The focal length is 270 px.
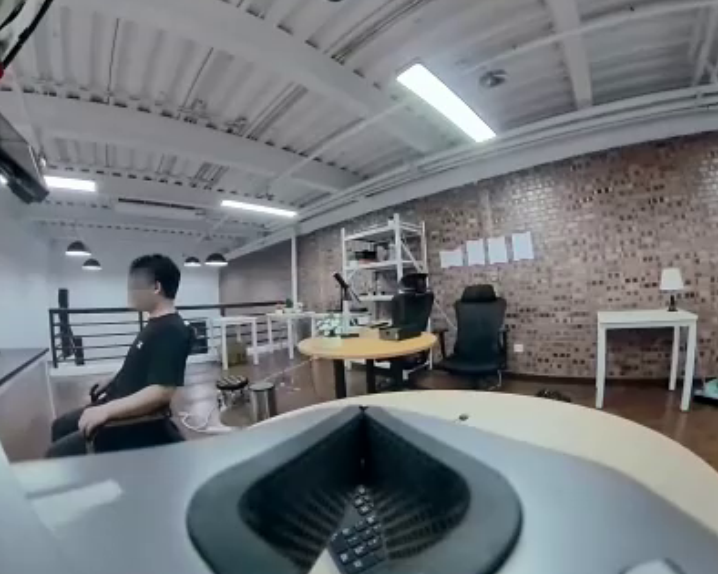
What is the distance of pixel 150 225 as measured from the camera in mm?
4811

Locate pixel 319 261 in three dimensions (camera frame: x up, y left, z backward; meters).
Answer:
(0.472, 0.728, -5.057)

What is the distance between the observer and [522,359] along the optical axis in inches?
106.33

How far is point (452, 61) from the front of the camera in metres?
1.799

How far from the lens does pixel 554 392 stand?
2.046 meters

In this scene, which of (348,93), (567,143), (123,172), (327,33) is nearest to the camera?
(327,33)

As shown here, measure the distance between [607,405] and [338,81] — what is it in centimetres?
343.3

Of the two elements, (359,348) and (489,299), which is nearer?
(359,348)

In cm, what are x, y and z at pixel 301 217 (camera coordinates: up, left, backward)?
(126.9, 105.9, -490.6)

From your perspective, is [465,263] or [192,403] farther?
[465,263]

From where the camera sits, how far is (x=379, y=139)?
310.9cm

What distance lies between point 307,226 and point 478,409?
4936 millimetres

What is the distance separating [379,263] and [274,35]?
2.514 metres

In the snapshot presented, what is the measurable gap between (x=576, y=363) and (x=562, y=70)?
280.8 cm

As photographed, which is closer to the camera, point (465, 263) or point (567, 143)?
point (567, 143)

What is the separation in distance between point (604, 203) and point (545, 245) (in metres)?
0.729

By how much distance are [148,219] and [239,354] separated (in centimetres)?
346.2

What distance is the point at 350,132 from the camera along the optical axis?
2302 mm

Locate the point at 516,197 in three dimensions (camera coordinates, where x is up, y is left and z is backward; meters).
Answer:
(0.976, -1.739, -2.688)

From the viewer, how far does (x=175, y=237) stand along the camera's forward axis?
18.110ft

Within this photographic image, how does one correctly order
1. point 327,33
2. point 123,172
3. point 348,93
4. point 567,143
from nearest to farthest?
point 327,33, point 348,93, point 567,143, point 123,172

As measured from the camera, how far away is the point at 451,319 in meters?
3.323

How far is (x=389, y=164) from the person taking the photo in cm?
382.3
